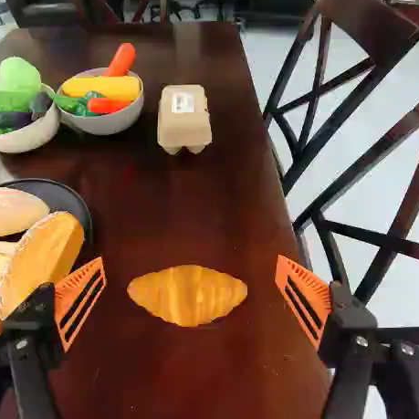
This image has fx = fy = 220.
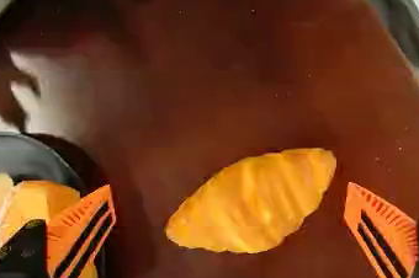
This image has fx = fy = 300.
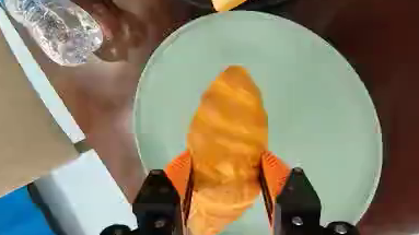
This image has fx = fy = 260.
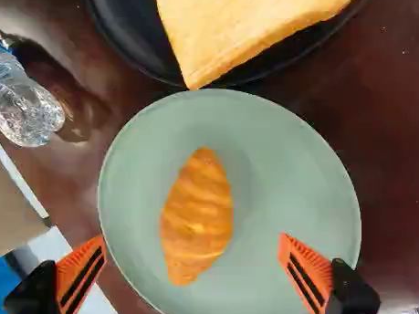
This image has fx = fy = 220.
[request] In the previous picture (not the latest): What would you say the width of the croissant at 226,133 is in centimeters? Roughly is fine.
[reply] Approximately 5 centimetres.
